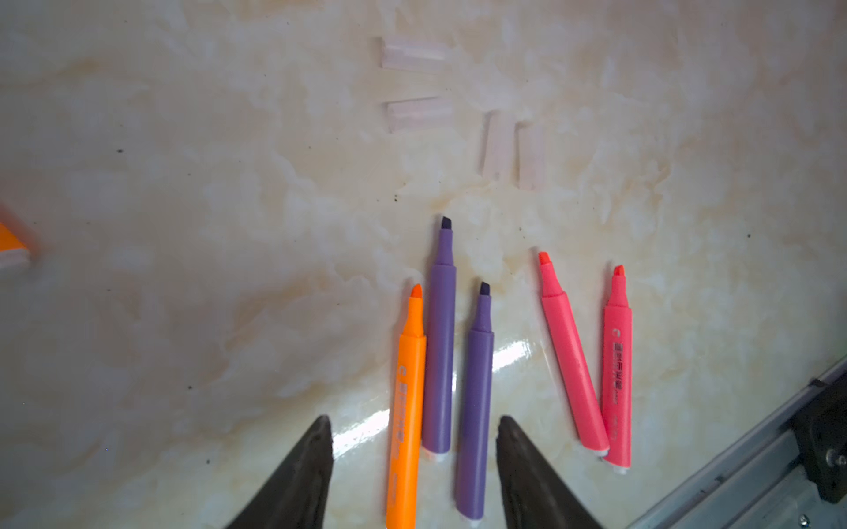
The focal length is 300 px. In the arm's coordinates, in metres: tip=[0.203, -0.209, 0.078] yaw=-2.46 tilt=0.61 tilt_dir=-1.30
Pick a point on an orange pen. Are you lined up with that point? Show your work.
Orange pen: at (404, 456)
Going straight down, the gripper lands at: (379, 371)
Offset right in the picture ~ 0.011 m
Offset up in the picture ~ -0.039 m
Picture right, in the arm's axes = (cos(yaw), sin(yaw)) = (cos(-2.46), sin(-2.46)) = (-0.777, -0.630)
Picture up, in the arm's axes = (-sin(yaw), cos(yaw)) = (0.630, -0.777)
Move = offset right * picture right + offset up * picture up = 0.011 * (-0.777, -0.630) + (-0.039) * (0.630, -0.777) = (-0.033, 0.023) m
Target = tip + move = (0.203, -0.209) + (-0.033, 0.023) = (0.170, -0.186) m
Distance to move = sqrt((-0.033)**2 + 0.023**2) = 0.040 m
Lined up (within 0.02 m)? 0.040 >= 0.02, so no
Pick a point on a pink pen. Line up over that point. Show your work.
Pink pen: at (554, 298)
Going straight down, the gripper lands at: (379, 371)
Offset right in the picture ~ 0.106 m
Offset up in the picture ~ 0.037 m
Picture right, in the arm's axes = (cos(yaw), sin(yaw)) = (cos(-2.46), sin(-2.46)) = (-0.777, -0.630)
Picture up, in the arm's axes = (-sin(yaw), cos(yaw)) = (0.630, -0.777)
Move = offset right * picture right + offset up * picture up = 0.106 * (-0.777, -0.630) + 0.037 * (0.630, -0.777) = (-0.059, -0.096) m
Target = tip + move = (0.203, -0.209) + (-0.059, -0.096) = (0.144, -0.305) m
Distance to move = sqrt((-0.059)**2 + (-0.096)**2) = 0.113 m
Lined up before moving (within 0.02 m)? 0.113 >= 0.02, so no
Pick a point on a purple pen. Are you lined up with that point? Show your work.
Purple pen: at (481, 340)
Going straight down, the gripper lands at: (379, 371)
Offset right in the picture ~ 0.055 m
Offset up in the picture ~ 0.015 m
Picture right, in the arm's axes = (cos(yaw), sin(yaw)) = (cos(-2.46), sin(-2.46)) = (-0.777, -0.630)
Picture up, in the arm's axes = (-sin(yaw), cos(yaw)) = (0.630, -0.777)
Move = offset right * picture right + offset up * picture up = 0.055 * (-0.777, -0.630) + 0.015 * (0.630, -0.777) = (-0.033, -0.046) m
Target = tip + move = (0.203, -0.209) + (-0.033, -0.046) = (0.170, -0.255) m
Distance to move = sqrt((-0.033)**2 + (-0.046)**2) = 0.057 m
Lined up (within 0.02 m)? 0.057 >= 0.02, so no
